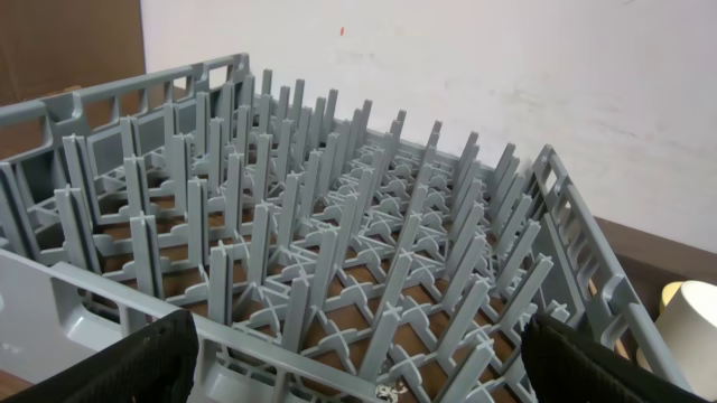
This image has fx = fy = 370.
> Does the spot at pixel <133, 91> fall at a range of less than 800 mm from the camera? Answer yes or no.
Yes.
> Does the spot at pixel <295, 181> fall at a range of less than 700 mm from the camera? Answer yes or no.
Yes.
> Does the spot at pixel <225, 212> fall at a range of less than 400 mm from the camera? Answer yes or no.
Yes.
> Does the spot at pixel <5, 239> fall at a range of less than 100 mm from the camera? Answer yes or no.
No.
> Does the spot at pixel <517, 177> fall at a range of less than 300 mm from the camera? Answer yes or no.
No.
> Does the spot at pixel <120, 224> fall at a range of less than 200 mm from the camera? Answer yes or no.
No.
